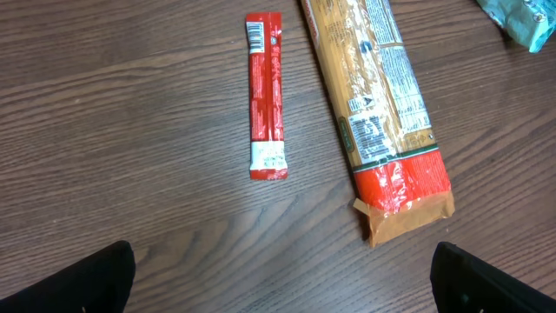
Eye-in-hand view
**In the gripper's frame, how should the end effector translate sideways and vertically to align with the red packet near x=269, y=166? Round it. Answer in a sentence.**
Go 1 centimetre left and 5 centimetres down.

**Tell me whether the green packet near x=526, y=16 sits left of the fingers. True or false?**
false

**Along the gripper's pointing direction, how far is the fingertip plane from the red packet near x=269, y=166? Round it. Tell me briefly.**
Around 15 centimetres forward.

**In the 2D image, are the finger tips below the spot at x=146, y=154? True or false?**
True.

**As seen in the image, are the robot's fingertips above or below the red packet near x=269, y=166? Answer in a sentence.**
In the image, the robot's fingertips are below the red packet near x=269, y=166.

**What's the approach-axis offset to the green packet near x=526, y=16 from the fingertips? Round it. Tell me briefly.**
Around 25 centimetres to go.

